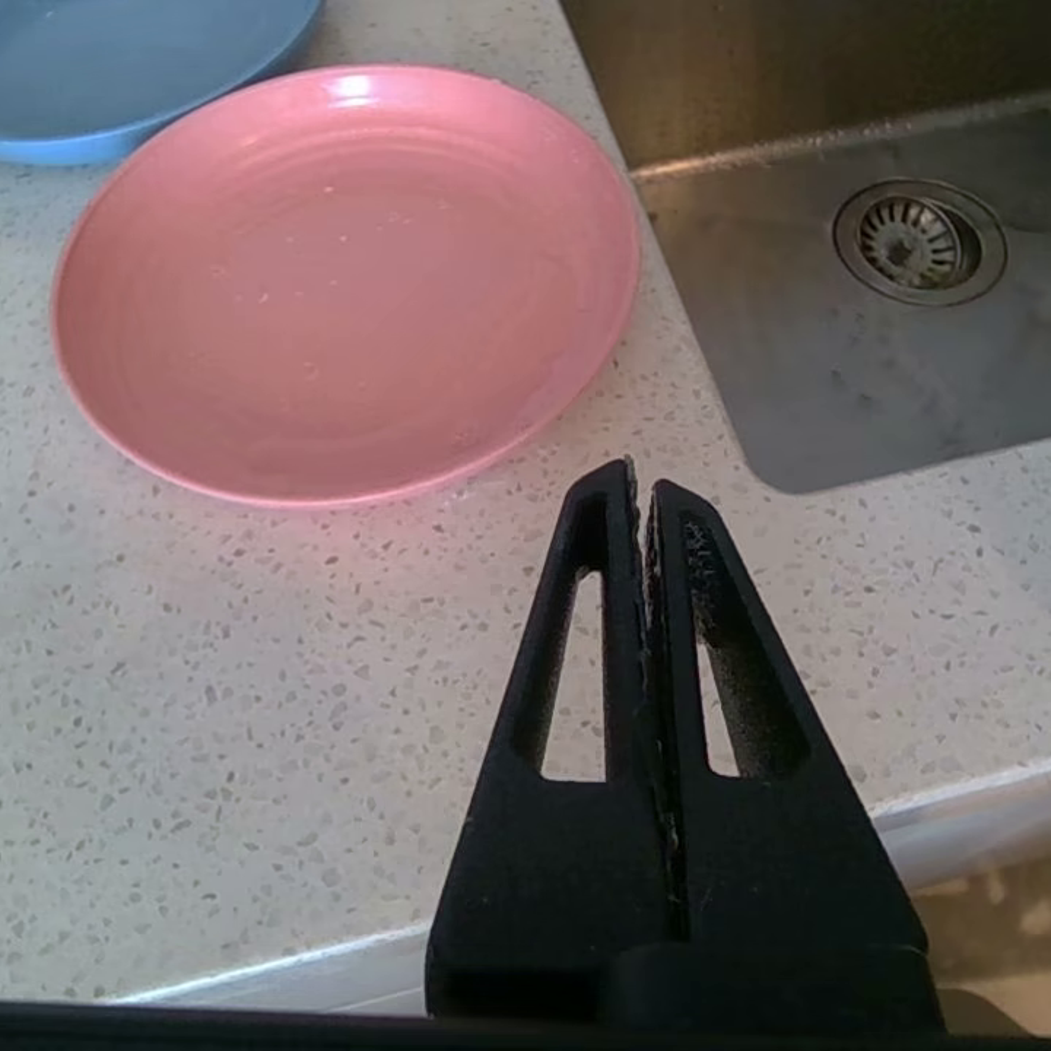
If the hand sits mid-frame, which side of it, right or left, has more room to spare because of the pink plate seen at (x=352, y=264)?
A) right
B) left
A)
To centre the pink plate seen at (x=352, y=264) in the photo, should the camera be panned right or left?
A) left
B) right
A)
